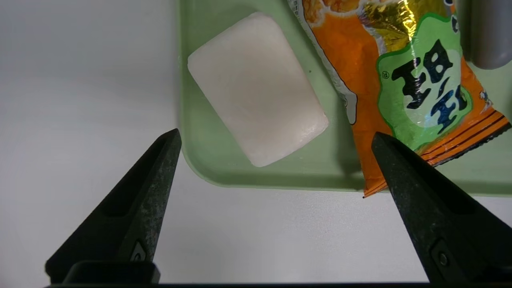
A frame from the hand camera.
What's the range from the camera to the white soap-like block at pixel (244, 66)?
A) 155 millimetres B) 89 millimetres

A) 155 millimetres

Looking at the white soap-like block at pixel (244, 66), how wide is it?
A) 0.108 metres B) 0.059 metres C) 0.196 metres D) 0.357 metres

B) 0.059 metres

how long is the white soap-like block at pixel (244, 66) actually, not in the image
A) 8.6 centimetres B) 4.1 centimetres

A) 8.6 centimetres

